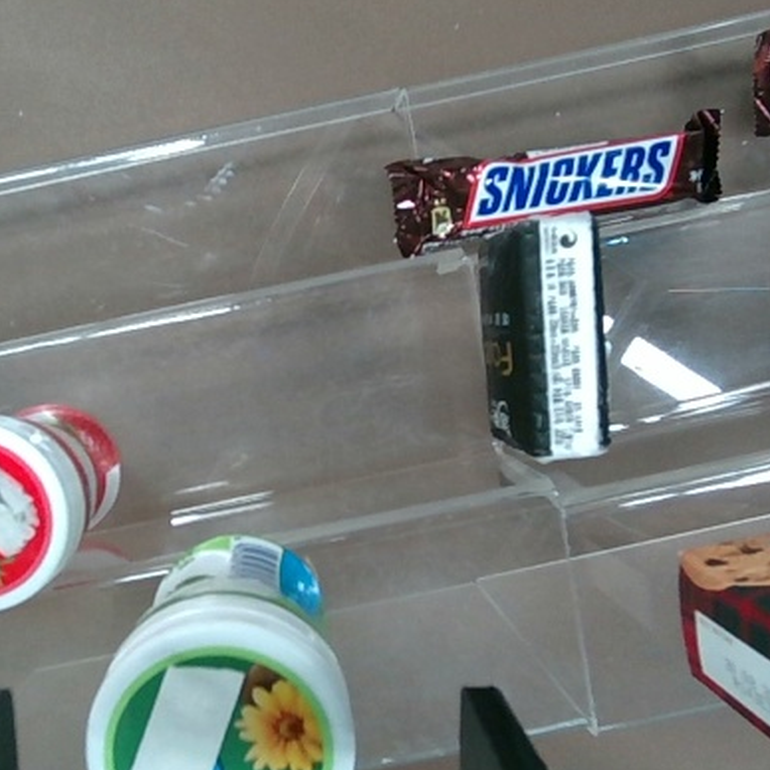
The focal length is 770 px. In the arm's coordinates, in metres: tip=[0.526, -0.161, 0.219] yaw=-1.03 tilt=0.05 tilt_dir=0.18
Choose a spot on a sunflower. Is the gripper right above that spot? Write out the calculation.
Sunflower: pixel (221, 735)
Where the gripper would land: (241, 696)
Error right in the picture ≈ -0.004 m
Error up in the picture ≈ -0.007 m
Picture right, in the arm's axes = (cos(yaw), sin(yaw)) = (cos(-1.03), sin(-1.03)) = (0.515, -0.857)
Picture up, in the arm's axes = (-sin(yaw), cos(yaw)) = (0.857, 0.515)
Move = error right · picture right + error up · picture up = -0.004 · (0.515, -0.857) + (-0.007) · (0.857, 0.515) = (-0.008, 0.000) m
Goal = tip + move = (0.526, -0.161) + (-0.008, 0.000) = (0.518, -0.161) m
Length of the move = √((-0.008)² + 0.000²) = 0.008 m
Lined up (within 0.02 m)? 0.008 < 0.02, so yes
